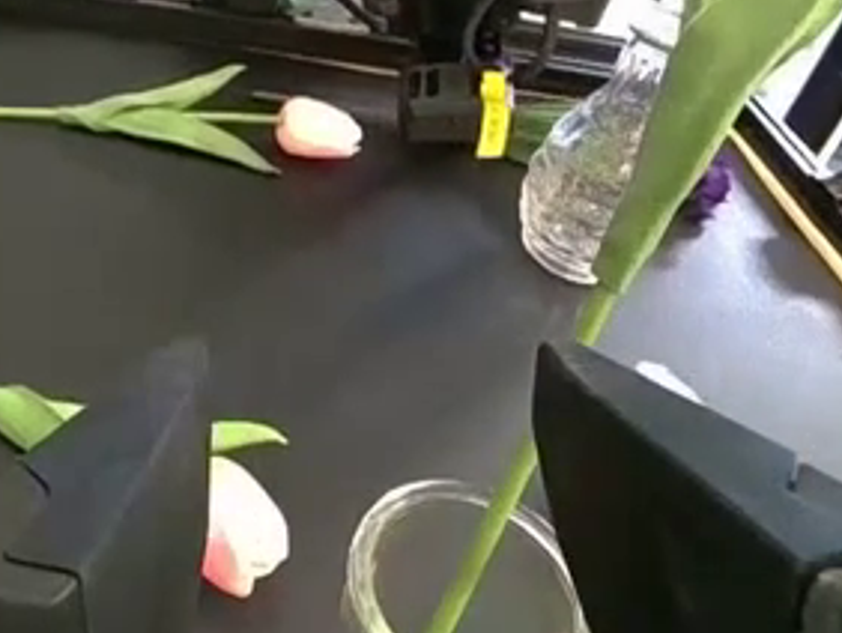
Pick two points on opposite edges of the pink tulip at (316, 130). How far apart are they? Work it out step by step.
True size ≈ 4.6 cm
Edges: (279, 121), (360, 141)
Size in pixels = √((360 − 279)² + (141 − 121)²) = 83 px
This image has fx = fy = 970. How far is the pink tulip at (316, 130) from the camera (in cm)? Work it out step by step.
Depth = focal length × true size / size in pixels = 970 × 4.6 / 83 = 53.8 cm
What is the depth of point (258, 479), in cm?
35.2
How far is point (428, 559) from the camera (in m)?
0.186
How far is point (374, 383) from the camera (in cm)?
40.5
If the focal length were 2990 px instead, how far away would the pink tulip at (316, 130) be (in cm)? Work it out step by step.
Depth = focal length × true size / size in pixels = 2990 × 4.6 / 83 = 165.7 cm
